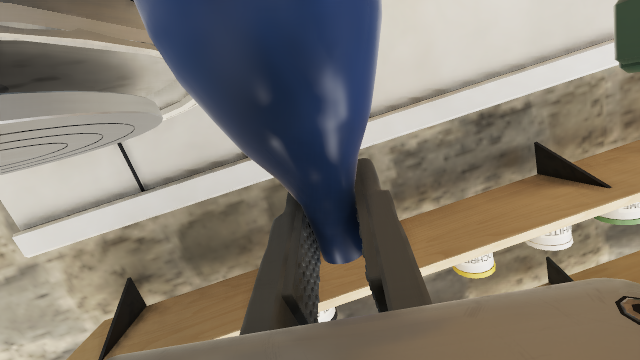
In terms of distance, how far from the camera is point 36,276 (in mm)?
646

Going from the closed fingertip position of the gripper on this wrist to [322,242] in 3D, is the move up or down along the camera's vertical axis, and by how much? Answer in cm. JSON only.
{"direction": "down", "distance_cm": 3.0}

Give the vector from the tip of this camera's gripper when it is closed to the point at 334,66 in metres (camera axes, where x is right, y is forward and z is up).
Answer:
(-0.005, -0.081, 0.024)

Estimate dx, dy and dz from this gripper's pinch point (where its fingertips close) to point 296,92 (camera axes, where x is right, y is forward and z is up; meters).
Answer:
(-0.015, -0.082, 0.017)

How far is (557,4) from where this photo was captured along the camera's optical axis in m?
0.586

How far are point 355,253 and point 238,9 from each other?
0.277ft

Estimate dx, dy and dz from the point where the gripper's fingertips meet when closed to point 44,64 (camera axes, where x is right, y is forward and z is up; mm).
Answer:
(-242, 68, 93)

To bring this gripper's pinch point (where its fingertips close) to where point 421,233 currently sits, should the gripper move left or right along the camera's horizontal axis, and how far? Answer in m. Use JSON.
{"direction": "right", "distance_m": 0.224}

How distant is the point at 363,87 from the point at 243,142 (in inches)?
1.57

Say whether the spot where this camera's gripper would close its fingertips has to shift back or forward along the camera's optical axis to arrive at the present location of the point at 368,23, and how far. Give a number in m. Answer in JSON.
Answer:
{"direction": "back", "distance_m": 0.078}

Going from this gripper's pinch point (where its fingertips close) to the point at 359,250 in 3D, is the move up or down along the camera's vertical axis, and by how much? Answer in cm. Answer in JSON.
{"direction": "down", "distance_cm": 3.3}

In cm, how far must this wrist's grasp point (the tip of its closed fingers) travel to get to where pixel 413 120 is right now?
50.2

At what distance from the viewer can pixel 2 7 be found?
105 millimetres

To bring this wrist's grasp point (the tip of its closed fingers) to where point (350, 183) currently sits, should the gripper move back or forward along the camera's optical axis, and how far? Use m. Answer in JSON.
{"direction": "back", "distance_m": 0.054}

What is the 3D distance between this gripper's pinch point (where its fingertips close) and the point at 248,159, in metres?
0.457

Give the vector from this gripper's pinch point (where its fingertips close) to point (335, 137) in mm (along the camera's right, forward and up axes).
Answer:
(-4, -70, 8)

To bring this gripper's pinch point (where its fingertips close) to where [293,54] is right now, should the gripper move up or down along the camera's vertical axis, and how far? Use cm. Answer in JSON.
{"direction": "up", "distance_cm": 2.5}

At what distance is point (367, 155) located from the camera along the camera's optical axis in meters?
0.668

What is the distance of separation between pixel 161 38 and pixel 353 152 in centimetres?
6.2

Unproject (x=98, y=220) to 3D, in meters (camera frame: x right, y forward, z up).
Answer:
(-0.492, 0.561, -0.090)
